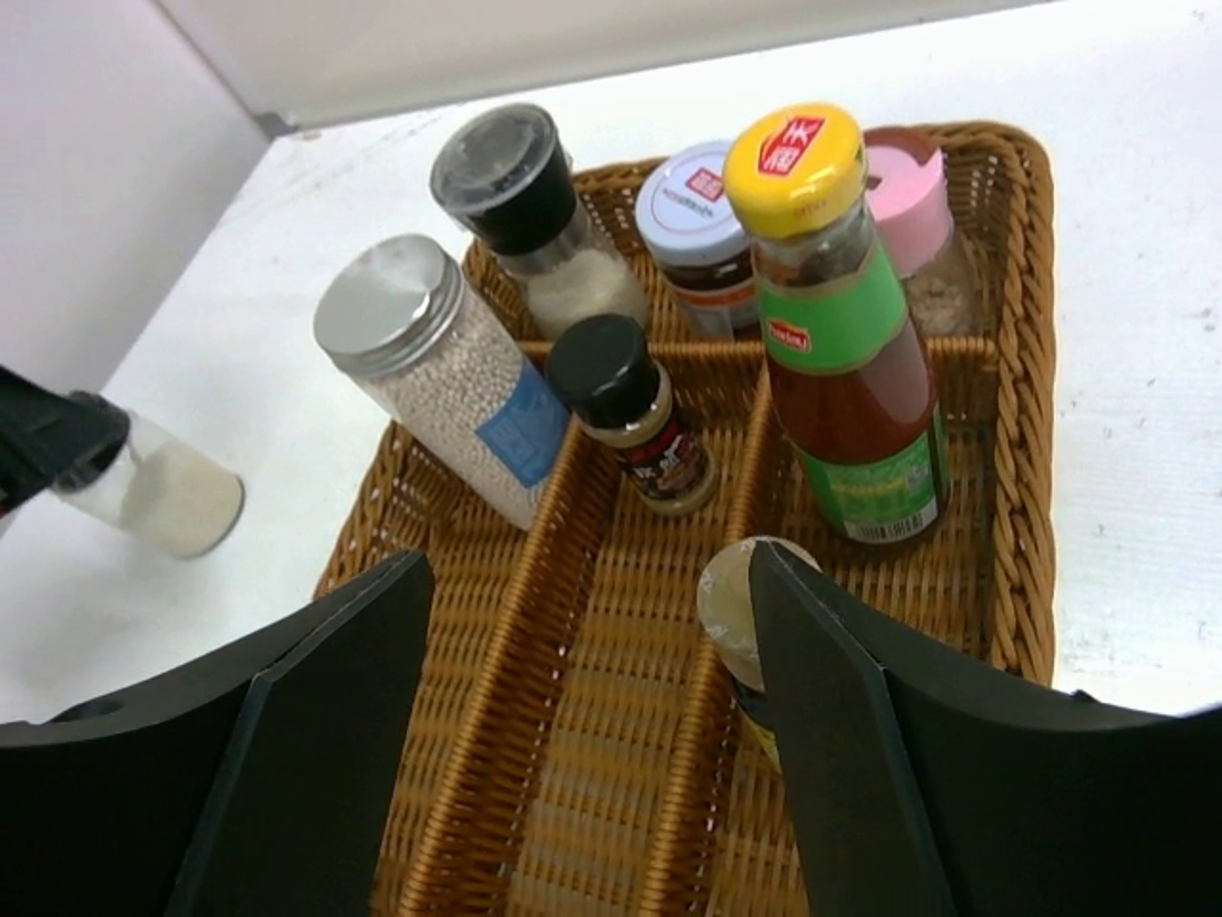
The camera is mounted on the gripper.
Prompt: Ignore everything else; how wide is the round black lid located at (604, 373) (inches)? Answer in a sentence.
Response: The physical width of the round black lid located at (604, 373) comes out to 1.4 inches.

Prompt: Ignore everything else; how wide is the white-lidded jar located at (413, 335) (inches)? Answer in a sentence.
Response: The physical width of the white-lidded jar located at (413, 335) comes out to 2.2 inches.

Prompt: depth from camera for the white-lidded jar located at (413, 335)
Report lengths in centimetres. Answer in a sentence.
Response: Measured from the camera, the white-lidded jar located at (413, 335) is 26.4 centimetres away.

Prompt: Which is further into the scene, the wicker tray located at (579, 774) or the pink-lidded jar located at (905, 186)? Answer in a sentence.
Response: Looking at the wicker tray located at (579, 774) and the pink-lidded jar located at (905, 186), the one further back is the wicker tray.

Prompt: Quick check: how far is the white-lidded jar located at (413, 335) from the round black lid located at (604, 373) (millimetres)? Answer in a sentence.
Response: Going straight from the white-lidded jar located at (413, 335) to the round black lid located at (604, 373) covers 69 millimetres.

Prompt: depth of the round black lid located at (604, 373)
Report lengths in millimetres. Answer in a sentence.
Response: The estimated depth of the round black lid located at (604, 373) from the camera is 273 millimetres.

